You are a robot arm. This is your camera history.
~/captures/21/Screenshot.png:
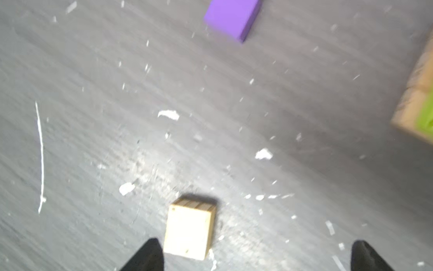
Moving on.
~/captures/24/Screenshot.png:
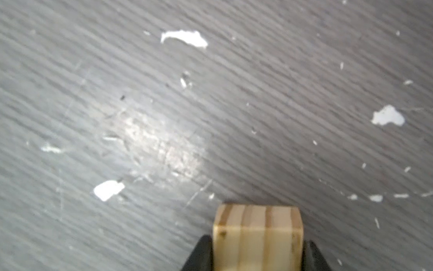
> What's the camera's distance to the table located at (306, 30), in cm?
7.9
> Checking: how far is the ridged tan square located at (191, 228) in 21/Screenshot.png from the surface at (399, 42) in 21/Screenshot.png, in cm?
18.3
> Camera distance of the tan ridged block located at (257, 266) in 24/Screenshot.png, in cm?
8.5
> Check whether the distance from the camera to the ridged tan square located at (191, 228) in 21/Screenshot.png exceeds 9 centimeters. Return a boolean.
true
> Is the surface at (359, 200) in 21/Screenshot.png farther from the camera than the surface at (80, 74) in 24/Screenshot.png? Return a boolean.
true
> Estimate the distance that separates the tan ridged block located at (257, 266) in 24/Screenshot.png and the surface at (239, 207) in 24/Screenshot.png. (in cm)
1.9
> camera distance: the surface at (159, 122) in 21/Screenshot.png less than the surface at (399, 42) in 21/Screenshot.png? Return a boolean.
false
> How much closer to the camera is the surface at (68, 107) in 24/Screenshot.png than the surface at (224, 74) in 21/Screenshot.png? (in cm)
8.6
